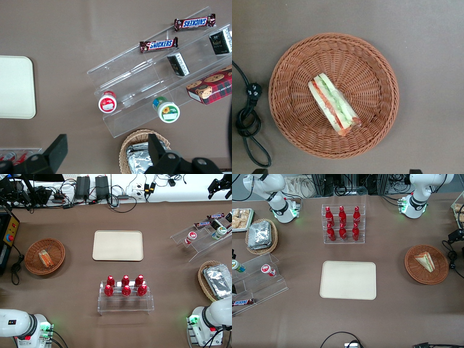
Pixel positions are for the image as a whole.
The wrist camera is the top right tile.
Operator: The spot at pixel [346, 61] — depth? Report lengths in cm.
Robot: About 56.1 centimetres
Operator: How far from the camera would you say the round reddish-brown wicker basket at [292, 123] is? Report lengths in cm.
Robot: About 58.2 centimetres
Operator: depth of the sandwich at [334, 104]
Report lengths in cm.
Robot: About 50.5 centimetres
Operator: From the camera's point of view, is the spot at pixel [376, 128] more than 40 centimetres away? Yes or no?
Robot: Yes
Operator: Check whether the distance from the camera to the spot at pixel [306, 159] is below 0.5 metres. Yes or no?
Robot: No
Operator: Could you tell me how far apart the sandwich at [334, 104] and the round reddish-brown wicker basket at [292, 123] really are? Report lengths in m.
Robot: About 0.141 metres
